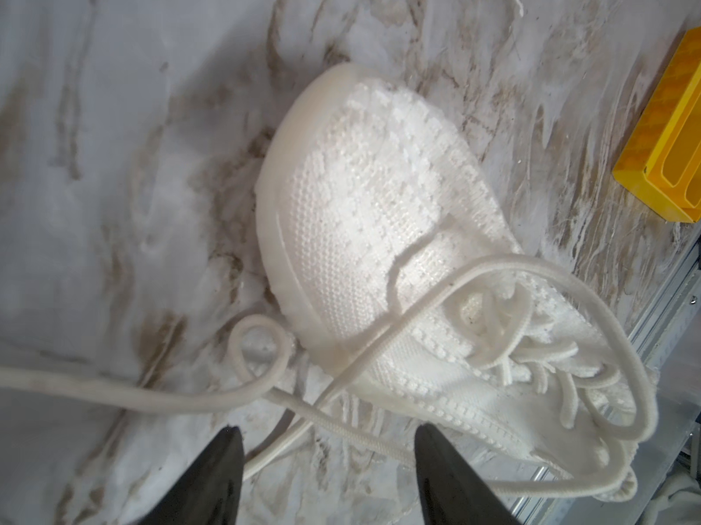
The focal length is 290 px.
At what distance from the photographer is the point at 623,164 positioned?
0.20 metres

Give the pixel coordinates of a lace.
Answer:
(314, 417)

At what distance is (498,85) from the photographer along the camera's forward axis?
0.457 feet

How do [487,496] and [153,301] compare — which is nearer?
[487,496]

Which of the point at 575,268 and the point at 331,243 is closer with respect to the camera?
the point at 331,243

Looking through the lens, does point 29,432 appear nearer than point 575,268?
Yes

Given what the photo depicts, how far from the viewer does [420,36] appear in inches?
4.46

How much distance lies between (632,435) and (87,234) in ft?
0.65

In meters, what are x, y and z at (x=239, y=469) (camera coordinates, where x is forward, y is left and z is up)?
(0.087, 0.035, -0.061)

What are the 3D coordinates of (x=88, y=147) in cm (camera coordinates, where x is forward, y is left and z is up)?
(7.1, 6.7, 2.8)

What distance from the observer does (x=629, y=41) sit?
7.15 inches

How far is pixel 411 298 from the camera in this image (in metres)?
0.10

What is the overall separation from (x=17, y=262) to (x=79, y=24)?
2.22 inches

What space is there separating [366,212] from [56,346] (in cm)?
9.4

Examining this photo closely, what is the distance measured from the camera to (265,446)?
0.392ft

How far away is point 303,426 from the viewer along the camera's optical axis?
0.13 meters

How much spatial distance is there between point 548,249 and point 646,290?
0.600 ft

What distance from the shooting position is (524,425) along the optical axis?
0.13 m
